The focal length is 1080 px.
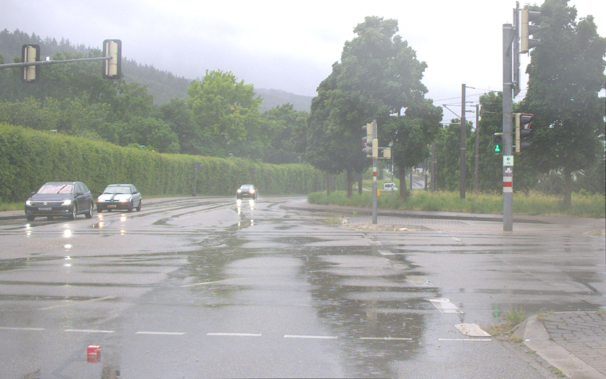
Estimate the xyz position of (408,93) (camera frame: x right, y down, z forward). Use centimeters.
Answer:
(522, -442, 5254)

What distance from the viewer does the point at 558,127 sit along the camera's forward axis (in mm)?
45483

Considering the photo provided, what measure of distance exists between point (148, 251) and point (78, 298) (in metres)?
7.98

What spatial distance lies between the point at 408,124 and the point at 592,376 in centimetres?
4408

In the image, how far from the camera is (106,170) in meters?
71.5

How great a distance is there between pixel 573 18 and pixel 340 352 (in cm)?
3771

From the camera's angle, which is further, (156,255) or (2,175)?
(2,175)

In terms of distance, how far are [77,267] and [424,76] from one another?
36869 millimetres

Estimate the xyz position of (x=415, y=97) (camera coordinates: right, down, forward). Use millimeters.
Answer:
(5552, -4237, 52220)

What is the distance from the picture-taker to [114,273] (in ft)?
54.6

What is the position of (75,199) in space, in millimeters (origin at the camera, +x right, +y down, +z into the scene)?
(-8472, 530, 40680)

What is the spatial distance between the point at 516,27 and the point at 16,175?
96.1 feet

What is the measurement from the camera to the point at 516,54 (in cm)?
3162

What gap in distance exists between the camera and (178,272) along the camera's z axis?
55.5ft

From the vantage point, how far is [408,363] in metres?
8.85

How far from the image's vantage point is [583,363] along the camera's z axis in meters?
8.68

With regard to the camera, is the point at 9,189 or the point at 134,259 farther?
the point at 9,189

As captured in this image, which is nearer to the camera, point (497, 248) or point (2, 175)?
point (497, 248)

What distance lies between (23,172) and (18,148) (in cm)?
123

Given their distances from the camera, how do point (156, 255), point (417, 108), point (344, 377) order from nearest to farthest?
point (344, 377), point (156, 255), point (417, 108)

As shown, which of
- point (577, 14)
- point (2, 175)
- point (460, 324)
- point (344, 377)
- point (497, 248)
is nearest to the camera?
point (344, 377)

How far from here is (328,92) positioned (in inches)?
2537

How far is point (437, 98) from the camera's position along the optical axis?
5535cm
